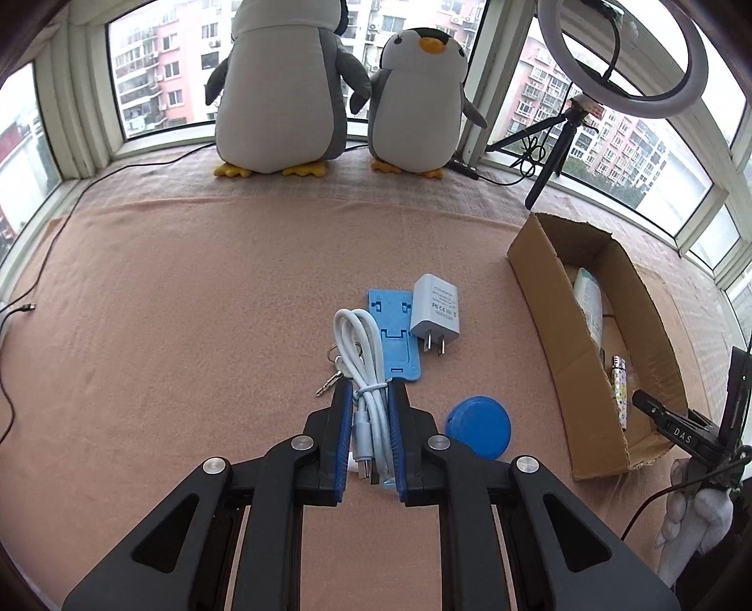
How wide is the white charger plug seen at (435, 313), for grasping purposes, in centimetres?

Roughly 3.8 cm

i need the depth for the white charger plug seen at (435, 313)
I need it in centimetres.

Roughly 20.3 cm

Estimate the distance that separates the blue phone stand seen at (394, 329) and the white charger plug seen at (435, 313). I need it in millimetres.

Roughly 34 mm

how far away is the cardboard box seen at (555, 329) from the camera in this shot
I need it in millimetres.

Roughly 212 mm

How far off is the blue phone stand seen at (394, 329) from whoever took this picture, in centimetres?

Roughly 21.6 cm

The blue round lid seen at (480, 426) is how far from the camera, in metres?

Roughly 0.175 m

